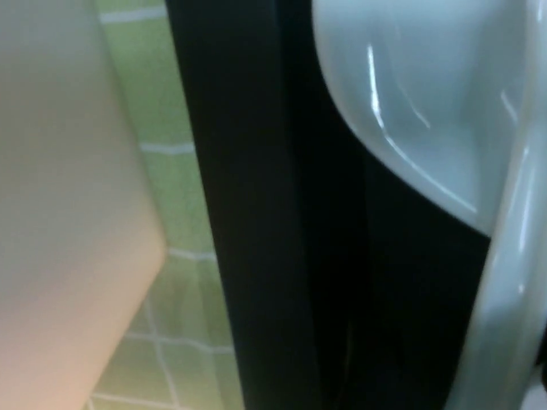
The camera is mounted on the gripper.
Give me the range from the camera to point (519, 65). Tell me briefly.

Point (519, 65) appears at a camera distance of 106 millimetres.

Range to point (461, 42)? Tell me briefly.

The camera sees point (461, 42) at a depth of 109 millimetres.

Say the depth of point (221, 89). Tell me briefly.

In camera coordinates, point (221, 89) has a depth of 117 millimetres.

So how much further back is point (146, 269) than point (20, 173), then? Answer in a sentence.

Seen from the camera, point (146, 269) lies further off than point (20, 173) by about 49 millimetres.

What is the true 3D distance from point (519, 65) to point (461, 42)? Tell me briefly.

The Euclidean distance from point (519, 65) to point (461, 42) measures 12 millimetres.

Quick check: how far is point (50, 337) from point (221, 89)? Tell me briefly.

Between point (50, 337) and point (221, 89), the distance is 77 millimetres.

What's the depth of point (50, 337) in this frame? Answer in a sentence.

The distance between the camera and point (50, 337) comes out to 133 millimetres.

